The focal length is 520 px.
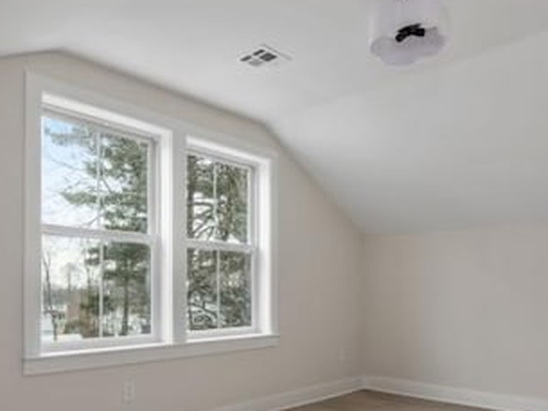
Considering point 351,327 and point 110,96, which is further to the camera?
point 351,327

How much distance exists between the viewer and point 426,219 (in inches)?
182

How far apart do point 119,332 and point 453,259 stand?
2.90 m

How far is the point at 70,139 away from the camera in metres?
3.30

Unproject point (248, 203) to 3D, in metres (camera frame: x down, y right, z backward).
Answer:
(0.01, -0.20, -4.37)

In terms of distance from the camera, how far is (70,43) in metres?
2.97

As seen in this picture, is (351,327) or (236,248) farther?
(351,327)

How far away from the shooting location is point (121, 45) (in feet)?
9.82

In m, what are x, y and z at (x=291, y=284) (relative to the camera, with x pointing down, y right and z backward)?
(0.71, 0.16, -4.45)

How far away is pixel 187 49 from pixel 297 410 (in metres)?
2.87

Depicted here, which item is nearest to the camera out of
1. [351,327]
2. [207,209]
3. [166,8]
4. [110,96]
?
[166,8]

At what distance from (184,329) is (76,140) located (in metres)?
1.41

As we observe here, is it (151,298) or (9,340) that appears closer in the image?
(9,340)

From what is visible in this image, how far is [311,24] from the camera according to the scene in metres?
2.76

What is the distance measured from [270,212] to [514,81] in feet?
6.69

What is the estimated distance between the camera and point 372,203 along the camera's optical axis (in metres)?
4.75

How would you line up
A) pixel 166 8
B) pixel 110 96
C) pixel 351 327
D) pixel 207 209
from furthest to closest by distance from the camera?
1. pixel 351 327
2. pixel 207 209
3. pixel 110 96
4. pixel 166 8

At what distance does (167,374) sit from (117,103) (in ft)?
5.85

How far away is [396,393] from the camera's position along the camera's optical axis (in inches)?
185

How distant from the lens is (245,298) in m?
4.23

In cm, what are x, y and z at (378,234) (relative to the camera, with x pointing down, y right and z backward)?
(31, 103, -509)

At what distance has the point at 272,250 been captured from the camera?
14.1ft

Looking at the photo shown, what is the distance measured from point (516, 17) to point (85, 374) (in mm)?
3034
